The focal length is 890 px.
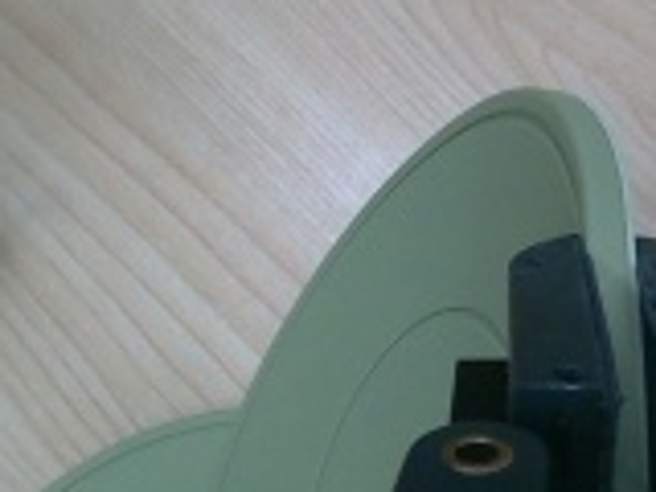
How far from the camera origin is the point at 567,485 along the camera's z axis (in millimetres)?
74

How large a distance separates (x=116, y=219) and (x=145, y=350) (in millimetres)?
44

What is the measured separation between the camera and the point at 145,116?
0.974 feet

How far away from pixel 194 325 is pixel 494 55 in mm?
118

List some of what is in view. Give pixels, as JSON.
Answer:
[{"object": "green plate", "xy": [481, 256]}]

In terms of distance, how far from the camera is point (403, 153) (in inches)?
10.36

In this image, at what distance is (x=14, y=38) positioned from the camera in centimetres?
32.9

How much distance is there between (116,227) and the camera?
0.28 m

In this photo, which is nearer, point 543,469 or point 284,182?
point 543,469

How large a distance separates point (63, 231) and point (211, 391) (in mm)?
73

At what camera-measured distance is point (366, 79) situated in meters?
0.28

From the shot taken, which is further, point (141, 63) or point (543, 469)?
point (141, 63)

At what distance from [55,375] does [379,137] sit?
111mm

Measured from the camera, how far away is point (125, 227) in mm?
281

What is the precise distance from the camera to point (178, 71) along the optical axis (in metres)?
0.30

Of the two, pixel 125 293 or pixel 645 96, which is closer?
pixel 645 96

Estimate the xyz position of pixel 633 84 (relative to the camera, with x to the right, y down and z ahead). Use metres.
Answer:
(0.089, -0.048, 0.250)

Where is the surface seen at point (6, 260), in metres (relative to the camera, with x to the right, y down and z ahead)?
(-0.091, 0.004, 0.288)
